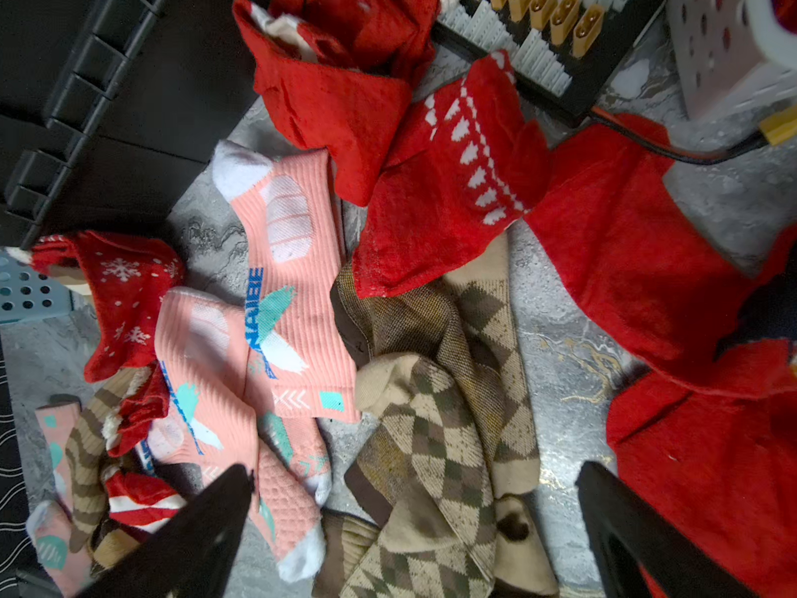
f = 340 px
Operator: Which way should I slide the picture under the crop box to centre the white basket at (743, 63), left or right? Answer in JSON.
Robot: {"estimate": "left"}
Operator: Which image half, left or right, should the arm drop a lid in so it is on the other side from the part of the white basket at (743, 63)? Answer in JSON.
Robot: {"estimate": "left"}
